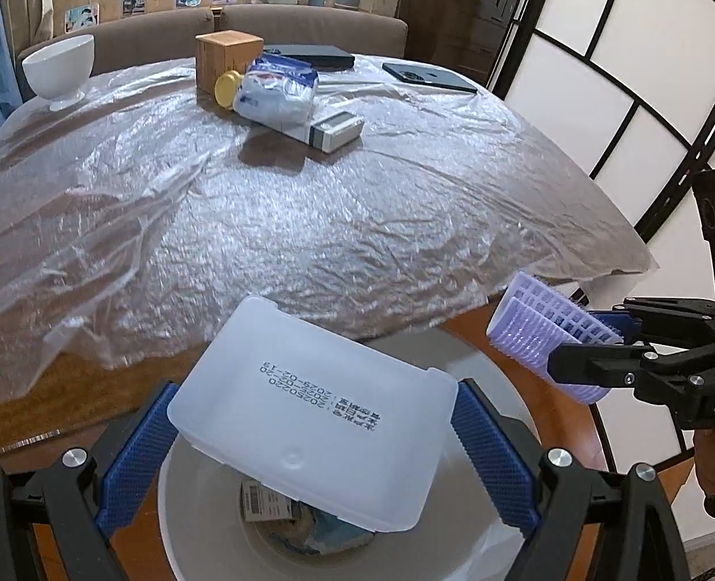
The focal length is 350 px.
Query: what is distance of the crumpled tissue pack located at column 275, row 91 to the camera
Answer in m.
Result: The crumpled tissue pack located at column 275, row 91 has a depth from the camera of 0.214 m.
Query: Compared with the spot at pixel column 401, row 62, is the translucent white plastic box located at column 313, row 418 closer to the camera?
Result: Yes
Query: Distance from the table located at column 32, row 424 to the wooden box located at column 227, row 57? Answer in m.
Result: distance from the wooden box located at column 227, row 57 to the table located at column 32, row 424 is roughly 0.306 m
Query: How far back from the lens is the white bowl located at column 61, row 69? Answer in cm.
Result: Relative to the camera, the white bowl located at column 61, row 69 sits at a depth of 19.5 cm.
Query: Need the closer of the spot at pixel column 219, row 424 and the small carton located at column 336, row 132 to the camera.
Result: For the spot at pixel column 219, row 424 versus the small carton located at column 336, row 132, closer to the camera is the spot at pixel column 219, row 424.
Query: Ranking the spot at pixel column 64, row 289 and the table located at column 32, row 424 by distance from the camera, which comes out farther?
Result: Given the spot at pixel column 64, row 289 and the table located at column 32, row 424, the farther one from the lens is the spot at pixel column 64, row 289.
